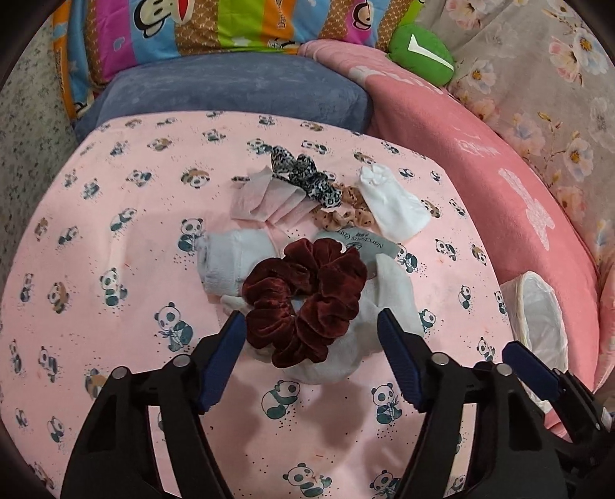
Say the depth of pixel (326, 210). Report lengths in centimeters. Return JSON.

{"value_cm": 24.0}

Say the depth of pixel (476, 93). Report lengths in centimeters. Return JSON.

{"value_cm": 71.1}

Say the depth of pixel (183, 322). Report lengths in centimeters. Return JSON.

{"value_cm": 15.1}

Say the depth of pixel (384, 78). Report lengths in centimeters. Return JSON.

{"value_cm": 52.3}

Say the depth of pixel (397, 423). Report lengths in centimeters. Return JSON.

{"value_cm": 14.6}

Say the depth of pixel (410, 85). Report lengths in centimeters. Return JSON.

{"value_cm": 56.6}

